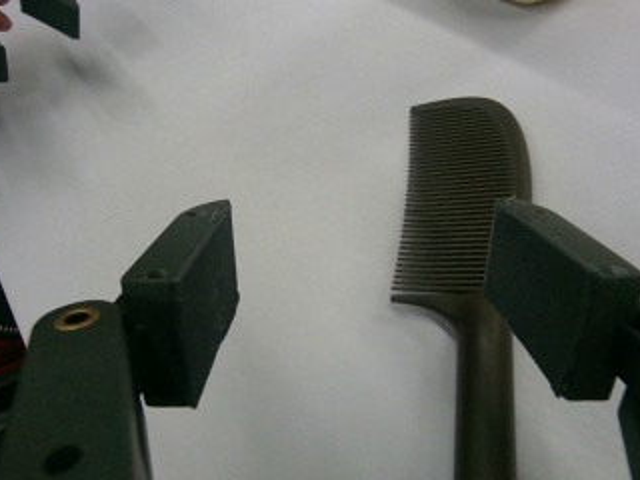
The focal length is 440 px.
[INFO] distance camera to the spot at pixel (325,351) (mm): 175
[INFO] distance between the spot at pixel (31,71) and the comb near (465,191) (mm): 359
[INFO] camera depth of the spot at pixel (575,119) (mm): 187
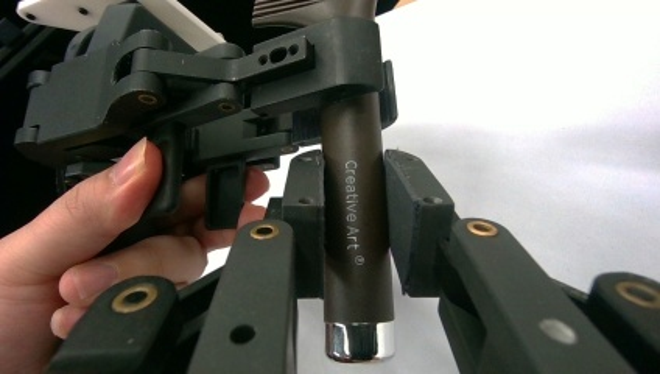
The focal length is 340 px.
[INFO] distance camera to the spot at pixel (612,256) (mm): 125
[INFO] distance between the spot at pixel (478,94) and the handle near (357,234) (mm): 185
[INFO] camera depth of the handle near (357,234) (mm): 88
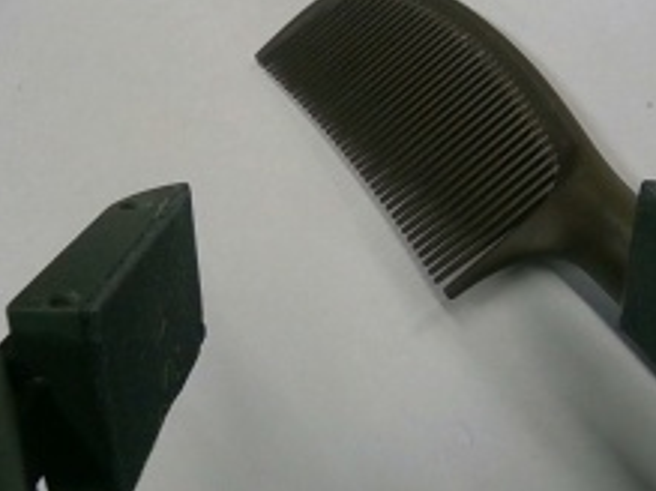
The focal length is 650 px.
[INFO] distance camera to the spot at pixel (612,438) (mm): 125
[INFO] distance between the spot at pixel (247,139) and the spot at pixel (151,252) (mm): 110
[INFO] camera depth of the dark brown curved plastic comb near (438,136) (mm): 162
